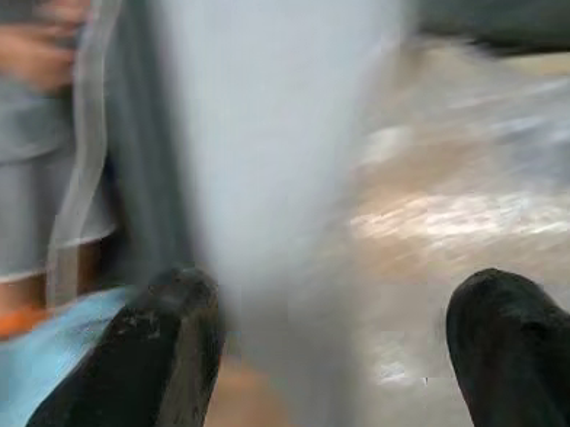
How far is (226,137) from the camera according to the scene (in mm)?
889

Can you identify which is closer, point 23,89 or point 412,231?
point 412,231

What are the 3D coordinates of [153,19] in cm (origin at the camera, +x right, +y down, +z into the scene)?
(-17.3, -25.6, 80.9)

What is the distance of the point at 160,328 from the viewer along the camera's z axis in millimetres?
74

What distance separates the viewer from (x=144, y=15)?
0.796 meters

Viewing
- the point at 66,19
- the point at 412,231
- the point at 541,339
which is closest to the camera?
the point at 541,339

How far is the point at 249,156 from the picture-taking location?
89.4 cm

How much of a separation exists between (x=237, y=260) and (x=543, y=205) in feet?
2.210

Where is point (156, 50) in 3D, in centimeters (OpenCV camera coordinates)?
(-17.2, -21.9, 81.9)

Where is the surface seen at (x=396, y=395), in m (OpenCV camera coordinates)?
(0.069, 0.112, 0.356)

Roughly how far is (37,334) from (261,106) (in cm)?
55.3

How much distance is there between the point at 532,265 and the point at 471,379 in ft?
0.809

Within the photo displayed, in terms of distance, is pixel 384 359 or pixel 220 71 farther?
pixel 220 71

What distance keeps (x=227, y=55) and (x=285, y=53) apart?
8.2 centimetres

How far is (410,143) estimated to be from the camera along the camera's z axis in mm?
376

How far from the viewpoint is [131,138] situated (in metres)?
0.834

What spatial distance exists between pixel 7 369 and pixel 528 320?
352 mm

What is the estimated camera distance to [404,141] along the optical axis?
1.248ft

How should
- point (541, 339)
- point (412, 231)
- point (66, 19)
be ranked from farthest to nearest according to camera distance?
point (66, 19)
point (412, 231)
point (541, 339)

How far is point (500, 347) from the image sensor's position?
8.1 cm

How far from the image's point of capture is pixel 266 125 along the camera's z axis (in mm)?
876

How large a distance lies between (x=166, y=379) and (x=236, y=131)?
0.832 metres

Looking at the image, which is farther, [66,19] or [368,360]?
[66,19]
